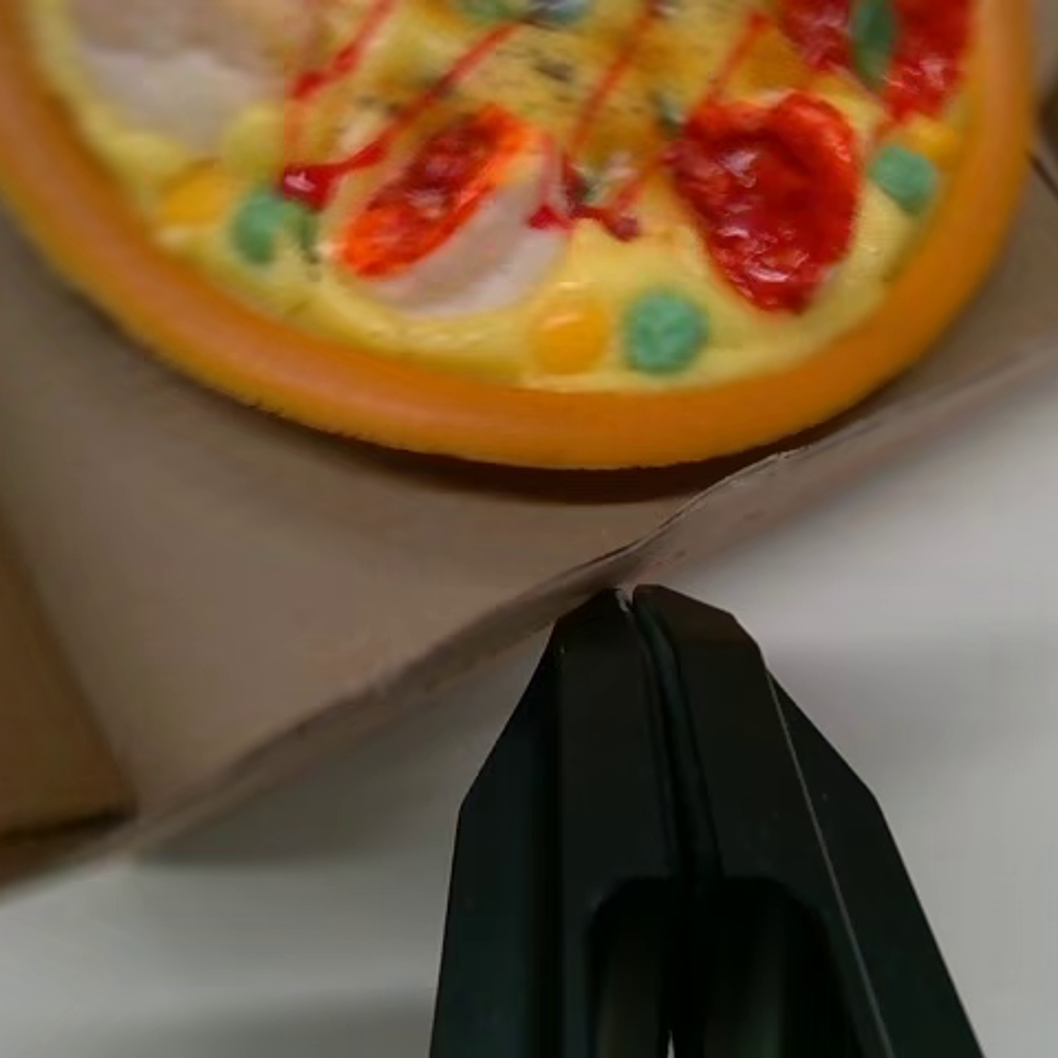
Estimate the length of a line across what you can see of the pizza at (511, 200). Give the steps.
True span ≈ 12.0 cm
Opposite edges: (120, 200), (948, 200)
Span in the image = 948 - 120 = 828 px
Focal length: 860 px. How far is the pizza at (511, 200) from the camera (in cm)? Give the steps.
Distance from the camera = focal length * true span / span in the image = 860 * 12.0 / 828 = 12.5 cm
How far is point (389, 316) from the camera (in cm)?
11.4
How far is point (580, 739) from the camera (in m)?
0.065
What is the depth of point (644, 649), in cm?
7.7
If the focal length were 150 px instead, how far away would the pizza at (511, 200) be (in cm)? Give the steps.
Distance from the camera = focal length * true span / span in the image = 150 * 12.0 / 828 = 2.2 cm
